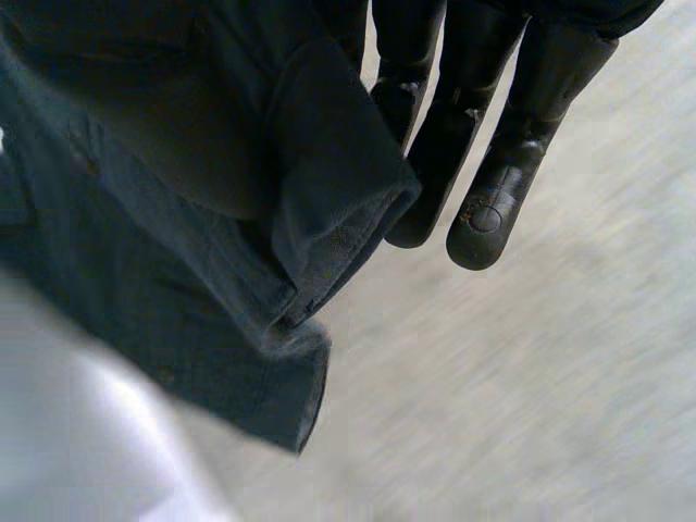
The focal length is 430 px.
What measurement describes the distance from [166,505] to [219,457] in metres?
0.088

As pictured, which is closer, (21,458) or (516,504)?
(21,458)

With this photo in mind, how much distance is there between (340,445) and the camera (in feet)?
1.771

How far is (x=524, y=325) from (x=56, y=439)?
0.520m

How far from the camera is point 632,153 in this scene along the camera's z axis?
0.543 metres

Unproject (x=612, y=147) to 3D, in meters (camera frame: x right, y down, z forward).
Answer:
(0.347, -0.142, 0.548)

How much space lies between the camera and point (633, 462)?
0.492 metres

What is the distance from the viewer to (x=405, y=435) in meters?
0.533

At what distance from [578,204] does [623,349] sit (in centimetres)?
18.5

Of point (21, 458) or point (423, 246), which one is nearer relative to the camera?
point (21, 458)

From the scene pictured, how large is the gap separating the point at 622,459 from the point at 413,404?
246 mm

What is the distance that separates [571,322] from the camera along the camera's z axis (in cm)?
52.5

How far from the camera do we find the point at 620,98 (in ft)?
1.826

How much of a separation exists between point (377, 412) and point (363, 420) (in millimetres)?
20

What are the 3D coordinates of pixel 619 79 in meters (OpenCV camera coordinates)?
(0.364, -0.235, 0.561)

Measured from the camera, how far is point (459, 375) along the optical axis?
536 millimetres

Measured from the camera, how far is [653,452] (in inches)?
19.30

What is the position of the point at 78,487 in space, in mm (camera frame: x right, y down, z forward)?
(-240, 208, 384)

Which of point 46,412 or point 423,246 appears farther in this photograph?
point 423,246

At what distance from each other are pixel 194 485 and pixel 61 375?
0.216 meters

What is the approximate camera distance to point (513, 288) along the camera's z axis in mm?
542
